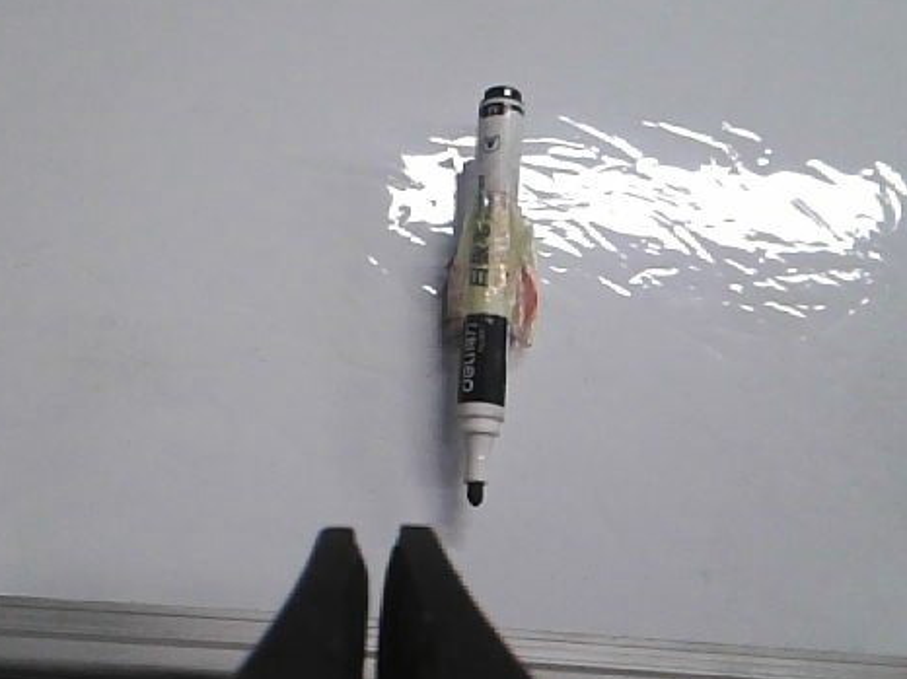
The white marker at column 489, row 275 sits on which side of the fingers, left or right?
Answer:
right
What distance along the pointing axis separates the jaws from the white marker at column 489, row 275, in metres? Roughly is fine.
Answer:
around 0.19 m
